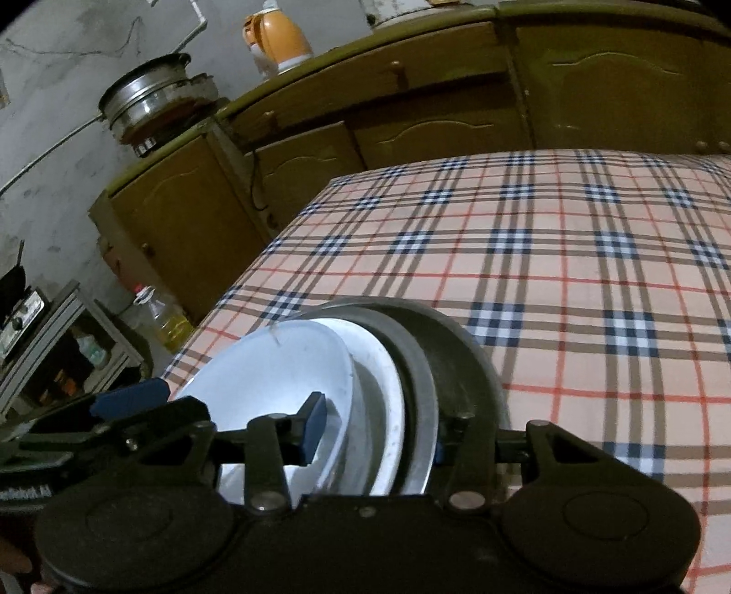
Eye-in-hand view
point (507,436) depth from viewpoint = 85 mm
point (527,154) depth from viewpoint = 411 mm
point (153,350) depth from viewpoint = 1344 mm
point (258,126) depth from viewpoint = 758 mm
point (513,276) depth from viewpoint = 255 mm
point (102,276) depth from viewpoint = 1456 mm
